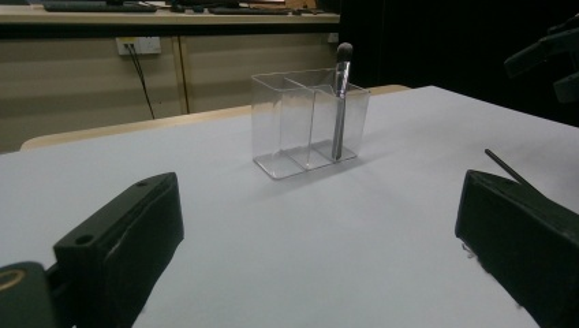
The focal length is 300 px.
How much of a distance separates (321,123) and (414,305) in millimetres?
190

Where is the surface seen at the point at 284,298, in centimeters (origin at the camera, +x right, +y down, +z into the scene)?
(-0.4, 9.1, 20.1)

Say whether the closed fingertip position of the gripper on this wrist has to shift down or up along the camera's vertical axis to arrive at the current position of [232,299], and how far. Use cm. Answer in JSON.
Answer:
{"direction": "down", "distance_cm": 8.4}

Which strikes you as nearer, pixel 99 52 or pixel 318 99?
pixel 318 99

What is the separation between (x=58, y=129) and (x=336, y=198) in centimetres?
138.9

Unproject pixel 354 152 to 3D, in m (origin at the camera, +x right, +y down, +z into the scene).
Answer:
(0.081, -0.015, 0.374)

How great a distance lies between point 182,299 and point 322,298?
9.4 centimetres

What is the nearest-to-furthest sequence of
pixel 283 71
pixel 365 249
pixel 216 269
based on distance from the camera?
pixel 216 269 < pixel 365 249 < pixel 283 71

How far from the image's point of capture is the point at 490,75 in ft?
3.42

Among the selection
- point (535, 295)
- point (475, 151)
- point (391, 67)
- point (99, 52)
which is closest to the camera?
point (535, 295)

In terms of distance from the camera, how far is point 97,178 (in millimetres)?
314

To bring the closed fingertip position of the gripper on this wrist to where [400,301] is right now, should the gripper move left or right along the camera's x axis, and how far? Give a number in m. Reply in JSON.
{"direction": "right", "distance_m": 0.067}

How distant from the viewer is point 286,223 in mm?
267

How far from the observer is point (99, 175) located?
319mm

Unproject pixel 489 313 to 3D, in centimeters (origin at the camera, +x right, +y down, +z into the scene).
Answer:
(13.4, 10.1, 19.8)

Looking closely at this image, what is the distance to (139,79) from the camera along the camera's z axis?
132.6 centimetres

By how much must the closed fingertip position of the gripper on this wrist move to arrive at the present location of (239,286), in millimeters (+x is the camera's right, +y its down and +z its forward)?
(-45, 78, 94)

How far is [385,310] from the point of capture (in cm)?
19.6

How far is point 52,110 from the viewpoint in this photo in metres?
1.19

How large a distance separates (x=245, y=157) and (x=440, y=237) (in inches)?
8.98

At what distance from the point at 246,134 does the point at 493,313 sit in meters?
0.33

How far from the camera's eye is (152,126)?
19.21 inches

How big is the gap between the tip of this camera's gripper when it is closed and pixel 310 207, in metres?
0.18

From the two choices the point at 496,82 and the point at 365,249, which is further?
the point at 496,82

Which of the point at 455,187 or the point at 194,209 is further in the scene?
the point at 455,187

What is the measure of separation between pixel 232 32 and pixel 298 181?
0.96 metres

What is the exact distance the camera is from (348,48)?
0.36 meters
